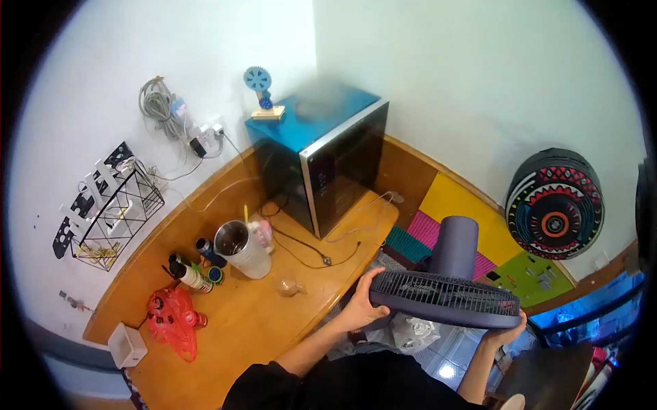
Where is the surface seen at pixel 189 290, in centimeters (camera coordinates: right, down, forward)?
(-63.9, 35.7, 73.7)

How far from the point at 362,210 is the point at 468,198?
0.482 metres

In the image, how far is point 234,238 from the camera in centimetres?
70.3

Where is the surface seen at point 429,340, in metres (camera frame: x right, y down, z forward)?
(0.571, 0.761, 0.966)

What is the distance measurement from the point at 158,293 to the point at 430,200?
4.325ft

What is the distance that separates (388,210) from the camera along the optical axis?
3.176ft

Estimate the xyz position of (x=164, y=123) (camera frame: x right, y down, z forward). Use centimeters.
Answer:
(-48.7, -25.4, 42.7)

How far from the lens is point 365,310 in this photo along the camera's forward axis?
0.359 meters

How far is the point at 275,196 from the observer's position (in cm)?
100.0

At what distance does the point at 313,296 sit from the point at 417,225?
0.627 m

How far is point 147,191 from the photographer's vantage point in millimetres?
490

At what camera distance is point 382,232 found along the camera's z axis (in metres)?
0.913

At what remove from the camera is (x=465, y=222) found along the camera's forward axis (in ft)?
1.449

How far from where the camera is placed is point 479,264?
0.810m

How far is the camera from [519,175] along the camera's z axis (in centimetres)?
44.6
